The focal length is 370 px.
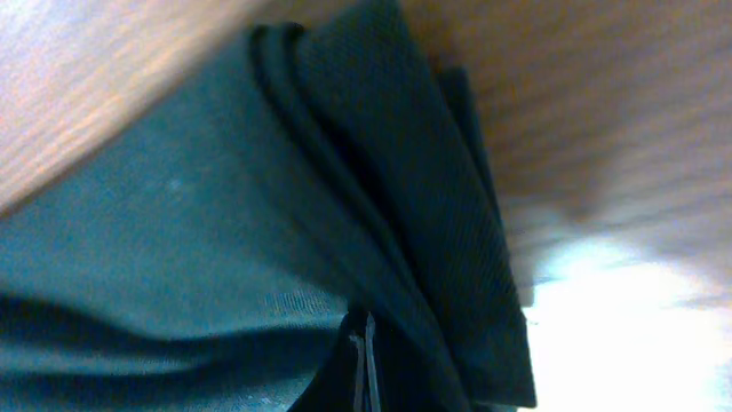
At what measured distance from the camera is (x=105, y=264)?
0.132m

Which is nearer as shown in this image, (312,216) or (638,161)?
(638,161)

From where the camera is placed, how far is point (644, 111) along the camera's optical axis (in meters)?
0.070

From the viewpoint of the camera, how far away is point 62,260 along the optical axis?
0.141 m

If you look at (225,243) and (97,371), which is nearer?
(225,243)

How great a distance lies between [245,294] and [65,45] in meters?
0.089

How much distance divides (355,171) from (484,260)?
37 mm

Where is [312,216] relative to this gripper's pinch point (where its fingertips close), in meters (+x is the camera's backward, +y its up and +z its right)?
(-0.001, 0.032, -0.013)

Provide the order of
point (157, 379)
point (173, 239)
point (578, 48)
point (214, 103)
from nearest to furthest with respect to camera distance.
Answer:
point (578, 48) < point (214, 103) < point (173, 239) < point (157, 379)

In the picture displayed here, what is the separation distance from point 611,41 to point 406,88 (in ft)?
0.126

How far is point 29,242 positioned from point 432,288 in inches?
6.22

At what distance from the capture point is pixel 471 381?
3.88 inches

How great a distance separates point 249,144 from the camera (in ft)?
0.310

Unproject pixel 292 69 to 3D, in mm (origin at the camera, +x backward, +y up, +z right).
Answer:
(-84, 31, -16)

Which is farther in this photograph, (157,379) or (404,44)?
(157,379)

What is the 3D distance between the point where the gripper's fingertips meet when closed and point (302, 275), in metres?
0.024

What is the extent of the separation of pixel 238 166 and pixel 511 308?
0.256 ft

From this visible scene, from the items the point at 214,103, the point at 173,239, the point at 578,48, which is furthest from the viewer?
the point at 173,239

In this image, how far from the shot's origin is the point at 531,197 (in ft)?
0.271

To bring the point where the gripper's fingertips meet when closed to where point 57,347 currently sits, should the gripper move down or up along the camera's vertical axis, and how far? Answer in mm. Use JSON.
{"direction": "down", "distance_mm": 29}

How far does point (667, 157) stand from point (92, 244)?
0.167 metres

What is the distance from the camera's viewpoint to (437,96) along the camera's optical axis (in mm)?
78

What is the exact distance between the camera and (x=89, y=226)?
12.7cm

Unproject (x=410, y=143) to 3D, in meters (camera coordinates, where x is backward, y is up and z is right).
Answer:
(-0.083, 0.014, 0.011)

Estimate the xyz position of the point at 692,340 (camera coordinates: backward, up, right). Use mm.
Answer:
(-84, -31, 76)

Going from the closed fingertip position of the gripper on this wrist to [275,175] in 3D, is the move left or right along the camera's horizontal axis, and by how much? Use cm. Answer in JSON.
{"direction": "left", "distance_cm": 2.2}

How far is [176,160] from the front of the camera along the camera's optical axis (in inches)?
4.13
